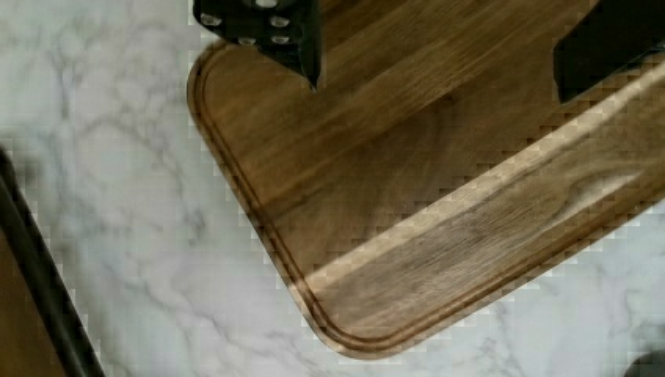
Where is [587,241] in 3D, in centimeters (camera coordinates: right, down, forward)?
(20.0, 4.6, 39.3)

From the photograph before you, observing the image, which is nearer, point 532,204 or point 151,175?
point 532,204

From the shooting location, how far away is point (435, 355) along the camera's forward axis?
397 mm

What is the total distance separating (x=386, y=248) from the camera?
15.68 inches

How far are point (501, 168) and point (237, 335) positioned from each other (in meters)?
0.262

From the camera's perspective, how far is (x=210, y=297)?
418 mm

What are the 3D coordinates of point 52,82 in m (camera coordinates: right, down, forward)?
(-0.270, -0.095, 0.457)

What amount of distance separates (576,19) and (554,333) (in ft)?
0.863

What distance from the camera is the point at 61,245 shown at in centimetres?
43.6

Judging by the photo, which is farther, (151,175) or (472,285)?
(151,175)

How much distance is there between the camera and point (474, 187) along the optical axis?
0.401 metres

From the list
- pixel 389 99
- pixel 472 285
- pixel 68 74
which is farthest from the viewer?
pixel 68 74

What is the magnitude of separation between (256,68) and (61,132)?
0.191 meters

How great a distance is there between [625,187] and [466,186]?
0.415 ft

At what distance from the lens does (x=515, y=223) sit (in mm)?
396

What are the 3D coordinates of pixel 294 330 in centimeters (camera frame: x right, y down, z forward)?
(-3.8, 12.4, 40.9)

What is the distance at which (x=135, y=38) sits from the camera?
45.5 cm

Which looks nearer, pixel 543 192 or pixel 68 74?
pixel 543 192

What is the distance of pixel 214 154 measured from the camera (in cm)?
42.8

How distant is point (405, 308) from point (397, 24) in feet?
0.799

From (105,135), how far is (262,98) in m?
0.150

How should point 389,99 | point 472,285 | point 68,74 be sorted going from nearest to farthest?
point 472,285 < point 389,99 < point 68,74

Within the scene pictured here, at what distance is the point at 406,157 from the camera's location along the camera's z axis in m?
0.409
